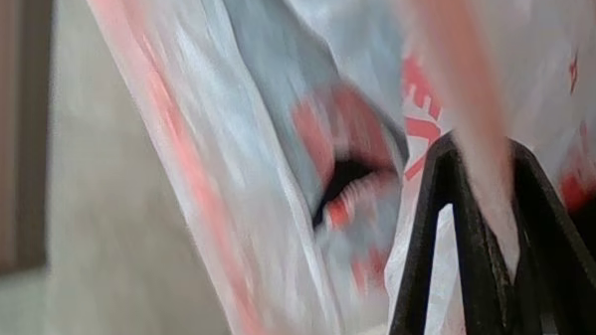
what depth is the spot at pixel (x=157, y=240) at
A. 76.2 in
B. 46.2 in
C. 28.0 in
C
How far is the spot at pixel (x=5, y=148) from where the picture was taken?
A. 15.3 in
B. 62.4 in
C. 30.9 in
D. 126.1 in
C
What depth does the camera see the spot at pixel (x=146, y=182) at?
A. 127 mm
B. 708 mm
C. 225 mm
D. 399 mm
B
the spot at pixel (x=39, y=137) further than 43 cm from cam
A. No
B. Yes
B
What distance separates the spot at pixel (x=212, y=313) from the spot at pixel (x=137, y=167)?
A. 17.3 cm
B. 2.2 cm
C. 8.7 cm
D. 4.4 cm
A
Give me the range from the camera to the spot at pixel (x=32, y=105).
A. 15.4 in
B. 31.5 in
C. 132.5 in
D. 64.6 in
B
